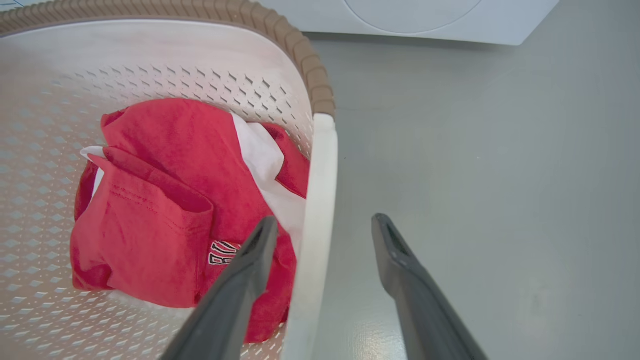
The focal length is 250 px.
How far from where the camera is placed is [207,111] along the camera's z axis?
181 millimetres

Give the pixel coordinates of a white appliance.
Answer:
(414, 15)

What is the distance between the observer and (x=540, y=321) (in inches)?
8.51

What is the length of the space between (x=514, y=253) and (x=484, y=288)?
4.2 centimetres

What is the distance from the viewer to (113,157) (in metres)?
0.181

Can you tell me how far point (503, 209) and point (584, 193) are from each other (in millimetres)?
76

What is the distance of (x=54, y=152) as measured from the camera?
0.667 feet

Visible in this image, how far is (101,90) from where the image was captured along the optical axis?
0.200 metres

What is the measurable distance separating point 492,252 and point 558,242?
0.063 metres

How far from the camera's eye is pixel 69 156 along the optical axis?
208 mm

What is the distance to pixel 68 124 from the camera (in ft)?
0.674

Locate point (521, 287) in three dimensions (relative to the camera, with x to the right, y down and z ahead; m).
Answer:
(0.186, 0.082, 0.219)

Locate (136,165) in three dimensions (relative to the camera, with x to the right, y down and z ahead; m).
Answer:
(-0.139, -0.026, 0.183)

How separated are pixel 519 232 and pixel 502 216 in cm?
2.3

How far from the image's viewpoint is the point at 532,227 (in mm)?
216
